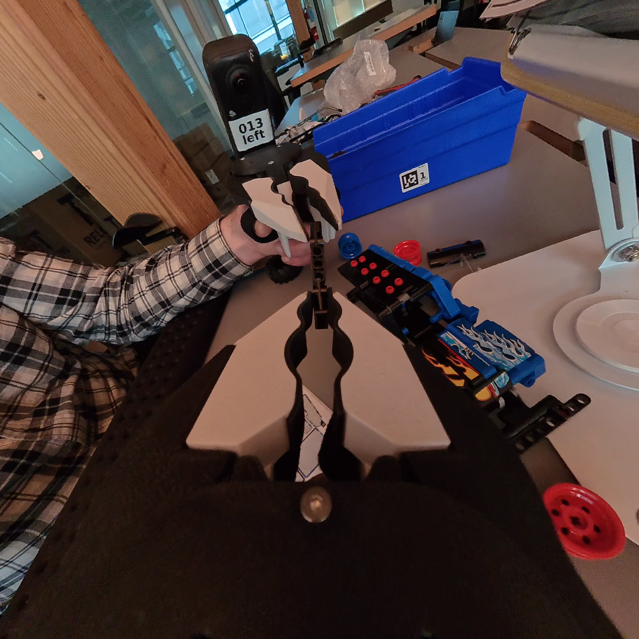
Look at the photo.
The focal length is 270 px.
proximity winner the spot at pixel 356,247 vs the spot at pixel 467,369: The spot at pixel 467,369.
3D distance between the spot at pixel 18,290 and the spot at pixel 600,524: 23.4 inches.
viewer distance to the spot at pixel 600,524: 5.3 inches.
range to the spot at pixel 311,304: 5.0 inches.
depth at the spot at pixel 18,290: 13.9 inches.
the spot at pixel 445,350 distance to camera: 6.4 inches.
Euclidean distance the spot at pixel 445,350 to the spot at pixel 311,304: 3.6 inches.
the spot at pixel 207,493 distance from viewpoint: 2.0 inches.
